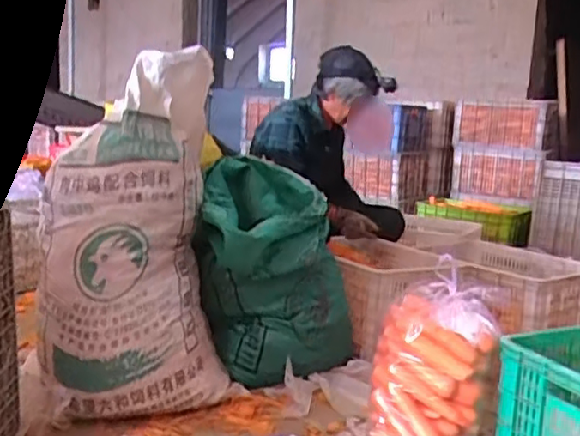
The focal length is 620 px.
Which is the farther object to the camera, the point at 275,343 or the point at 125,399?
the point at 275,343

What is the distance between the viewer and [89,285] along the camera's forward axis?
128.3 centimetres

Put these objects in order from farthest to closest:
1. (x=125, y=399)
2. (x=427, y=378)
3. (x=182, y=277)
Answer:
(x=182, y=277) > (x=125, y=399) > (x=427, y=378)

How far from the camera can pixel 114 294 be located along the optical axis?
1.30 metres

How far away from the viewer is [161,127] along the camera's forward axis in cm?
138.7

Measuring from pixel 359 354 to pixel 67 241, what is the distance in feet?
2.75

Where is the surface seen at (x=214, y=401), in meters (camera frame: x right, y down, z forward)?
(-0.178, 0.429, 1.452)

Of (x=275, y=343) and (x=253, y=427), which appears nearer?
(x=253, y=427)

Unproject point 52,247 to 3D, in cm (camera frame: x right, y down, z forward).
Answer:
(-51.2, 6.4, 134.0)

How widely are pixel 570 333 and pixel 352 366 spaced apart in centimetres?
54.8

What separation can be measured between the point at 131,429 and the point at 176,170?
22.46 inches

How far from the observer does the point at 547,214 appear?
8.878 ft

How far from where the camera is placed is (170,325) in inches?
53.58

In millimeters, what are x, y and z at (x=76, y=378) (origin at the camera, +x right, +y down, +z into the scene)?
(-440, 330, 1280)

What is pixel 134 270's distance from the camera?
4.340 ft

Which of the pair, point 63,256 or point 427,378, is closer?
point 427,378

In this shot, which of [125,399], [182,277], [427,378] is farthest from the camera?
[182,277]

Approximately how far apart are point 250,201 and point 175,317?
44.0 centimetres

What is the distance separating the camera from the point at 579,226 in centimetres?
262.6

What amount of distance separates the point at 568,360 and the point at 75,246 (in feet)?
3.53

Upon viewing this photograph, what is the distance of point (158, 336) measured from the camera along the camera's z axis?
1.34 m

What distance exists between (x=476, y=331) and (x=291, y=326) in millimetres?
463

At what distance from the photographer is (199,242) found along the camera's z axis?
59.56 inches
